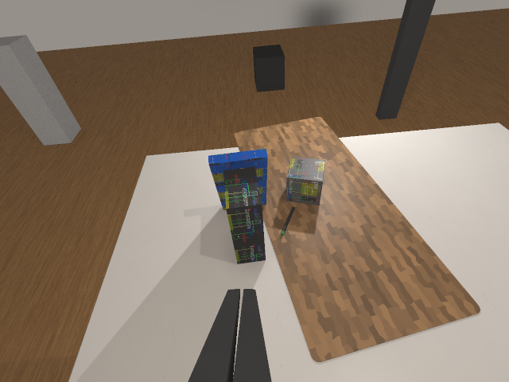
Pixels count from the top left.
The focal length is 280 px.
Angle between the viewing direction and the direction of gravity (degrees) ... 45
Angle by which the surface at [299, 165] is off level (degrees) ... 0
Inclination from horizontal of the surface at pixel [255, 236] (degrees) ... 90
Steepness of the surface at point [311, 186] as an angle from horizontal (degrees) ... 90
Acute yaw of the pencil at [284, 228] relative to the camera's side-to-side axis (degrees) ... 67
